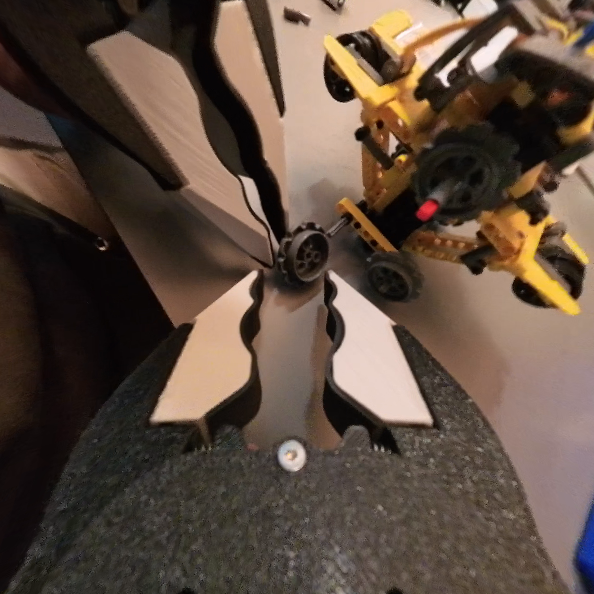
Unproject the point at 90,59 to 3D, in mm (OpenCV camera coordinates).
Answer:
(-57, -66, 69)

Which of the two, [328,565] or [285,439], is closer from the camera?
[328,565]

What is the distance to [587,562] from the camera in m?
0.17

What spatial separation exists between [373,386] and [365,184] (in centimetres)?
15.8

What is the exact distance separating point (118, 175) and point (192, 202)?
0.08 metres

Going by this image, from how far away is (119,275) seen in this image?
0.17m

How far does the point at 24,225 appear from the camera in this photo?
15.7 cm

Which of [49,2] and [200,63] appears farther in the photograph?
[200,63]

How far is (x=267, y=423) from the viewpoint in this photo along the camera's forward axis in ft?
0.44

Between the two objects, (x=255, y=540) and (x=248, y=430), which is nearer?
(x=255, y=540)

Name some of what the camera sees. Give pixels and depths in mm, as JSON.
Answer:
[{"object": "vehicle", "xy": [482, 161], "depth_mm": 95}]

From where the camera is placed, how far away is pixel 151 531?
4.2 centimetres

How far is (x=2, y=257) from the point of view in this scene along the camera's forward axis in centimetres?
11.6

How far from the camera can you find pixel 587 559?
0.554ft

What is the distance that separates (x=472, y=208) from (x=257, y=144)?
100mm

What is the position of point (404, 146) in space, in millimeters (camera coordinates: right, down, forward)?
(69, -97, 160)

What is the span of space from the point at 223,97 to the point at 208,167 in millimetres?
35

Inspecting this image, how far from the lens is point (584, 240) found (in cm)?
31.9
